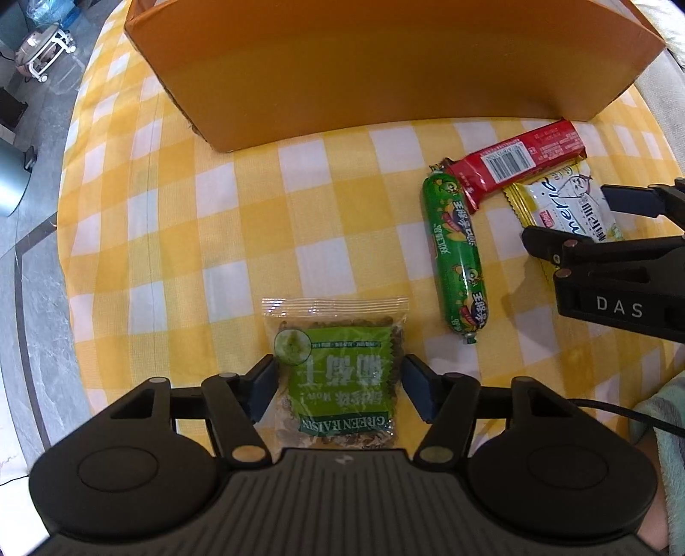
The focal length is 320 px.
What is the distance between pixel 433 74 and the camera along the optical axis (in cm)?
13.5

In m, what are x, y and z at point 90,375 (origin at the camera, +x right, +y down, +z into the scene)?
(-0.168, 0.059, 0.156)

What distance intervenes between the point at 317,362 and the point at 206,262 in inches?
3.52

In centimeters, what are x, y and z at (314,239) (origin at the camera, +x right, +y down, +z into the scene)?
(-1.6, -2.5, 17.2)

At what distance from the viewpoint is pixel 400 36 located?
0.107 m

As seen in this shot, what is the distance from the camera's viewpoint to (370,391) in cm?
13.7

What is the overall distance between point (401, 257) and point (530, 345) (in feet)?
0.305

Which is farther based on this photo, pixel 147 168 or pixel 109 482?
pixel 147 168

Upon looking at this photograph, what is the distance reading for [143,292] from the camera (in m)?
0.171

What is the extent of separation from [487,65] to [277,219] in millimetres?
146

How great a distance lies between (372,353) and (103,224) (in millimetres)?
202

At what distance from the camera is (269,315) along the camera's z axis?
0.538 feet

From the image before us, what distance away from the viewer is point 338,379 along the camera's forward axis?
138 millimetres

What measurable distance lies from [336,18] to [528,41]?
0.098m

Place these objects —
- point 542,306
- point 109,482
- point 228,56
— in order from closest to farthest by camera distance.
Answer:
point 109,482
point 228,56
point 542,306

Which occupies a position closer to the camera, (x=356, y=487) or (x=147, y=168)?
(x=356, y=487)

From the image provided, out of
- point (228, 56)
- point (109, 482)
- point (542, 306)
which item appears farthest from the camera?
point (542, 306)

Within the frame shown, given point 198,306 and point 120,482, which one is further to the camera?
point 198,306

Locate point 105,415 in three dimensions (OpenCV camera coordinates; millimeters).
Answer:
(-62, 34, 61)

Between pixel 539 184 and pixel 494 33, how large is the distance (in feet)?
0.317

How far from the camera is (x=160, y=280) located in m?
0.172

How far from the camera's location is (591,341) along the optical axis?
6.31 inches

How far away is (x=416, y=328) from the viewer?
0.165m
